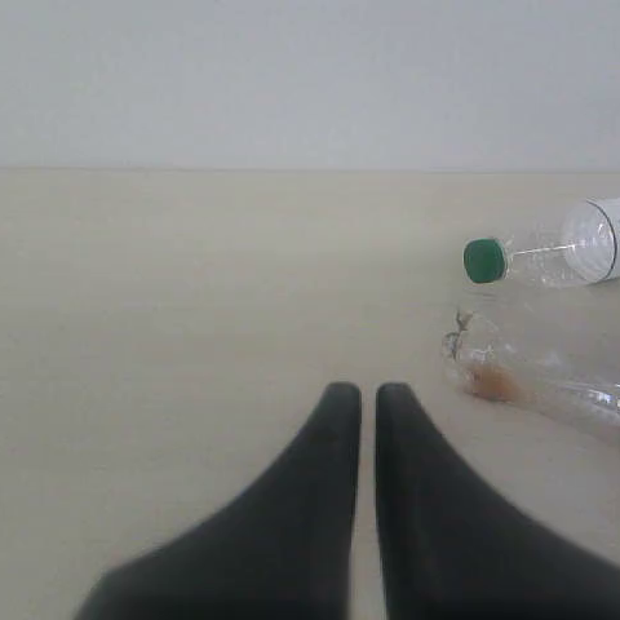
**If a slot were cut just big enough for the green cap at (485, 258) to pass through lying flat, could the bottle at (593, 242) also pass through it?**
No

**From the camera's view, to catch the green cap at (485, 258) before it topples sideways into the bottle at (593, 242), put the support on its left or right side?**
Right

**Cutting the print down the middle and keeping only the right piece, would you still have most of the green cap at (485, 258)?**
Yes

